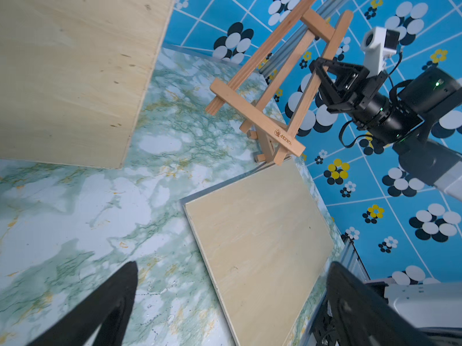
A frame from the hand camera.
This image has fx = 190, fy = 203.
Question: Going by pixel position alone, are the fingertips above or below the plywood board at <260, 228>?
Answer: Below

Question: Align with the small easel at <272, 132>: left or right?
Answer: Right

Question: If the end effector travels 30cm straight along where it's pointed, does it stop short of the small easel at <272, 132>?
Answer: Nope

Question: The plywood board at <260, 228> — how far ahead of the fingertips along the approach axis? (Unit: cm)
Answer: About 28.7cm

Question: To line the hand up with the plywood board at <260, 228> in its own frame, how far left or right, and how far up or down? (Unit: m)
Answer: Right 0.078m, down 0.255m

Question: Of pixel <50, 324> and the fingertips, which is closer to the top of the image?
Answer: The fingertips

